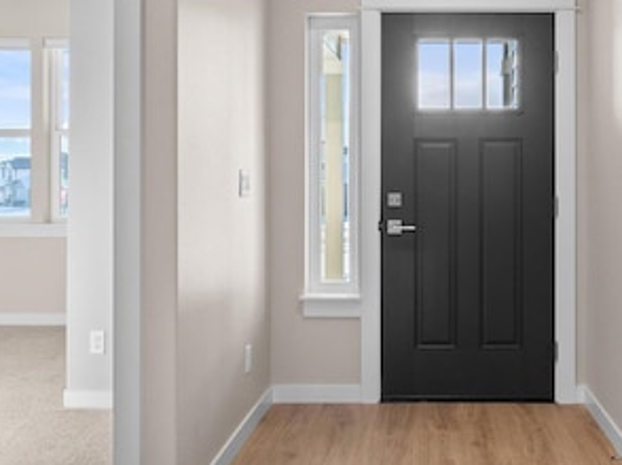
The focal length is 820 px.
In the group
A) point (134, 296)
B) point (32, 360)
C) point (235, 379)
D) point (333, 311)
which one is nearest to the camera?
point (134, 296)

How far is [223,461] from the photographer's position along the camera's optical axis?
3.33m

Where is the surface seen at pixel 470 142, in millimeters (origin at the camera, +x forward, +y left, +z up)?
(4106, -817, 459)

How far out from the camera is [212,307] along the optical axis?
3194 mm

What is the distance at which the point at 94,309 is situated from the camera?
453cm

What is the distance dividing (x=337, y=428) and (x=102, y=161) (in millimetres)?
1853

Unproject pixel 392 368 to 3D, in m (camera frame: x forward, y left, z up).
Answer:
(4.24, -0.43, -0.69)

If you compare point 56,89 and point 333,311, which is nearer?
point 333,311

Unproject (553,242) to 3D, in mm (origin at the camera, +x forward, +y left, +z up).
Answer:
(4074, -1234, -50)

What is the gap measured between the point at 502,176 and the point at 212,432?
1.89 metres

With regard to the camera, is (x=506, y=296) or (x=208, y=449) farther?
(x=506, y=296)

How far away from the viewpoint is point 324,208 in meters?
4.34

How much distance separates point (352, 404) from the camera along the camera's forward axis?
4.22 m

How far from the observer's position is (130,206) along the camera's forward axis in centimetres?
271

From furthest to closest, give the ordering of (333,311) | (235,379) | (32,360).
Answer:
(32,360) → (333,311) → (235,379)

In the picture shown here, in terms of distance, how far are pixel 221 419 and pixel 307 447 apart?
47 cm

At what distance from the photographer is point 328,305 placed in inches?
167

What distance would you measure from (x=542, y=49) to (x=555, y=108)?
1.02ft

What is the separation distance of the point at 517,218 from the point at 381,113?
2.88ft

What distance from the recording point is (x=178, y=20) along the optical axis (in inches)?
105

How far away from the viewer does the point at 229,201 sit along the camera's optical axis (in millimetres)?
3414

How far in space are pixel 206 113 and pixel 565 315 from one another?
2.14 m

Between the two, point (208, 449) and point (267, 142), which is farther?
point (267, 142)
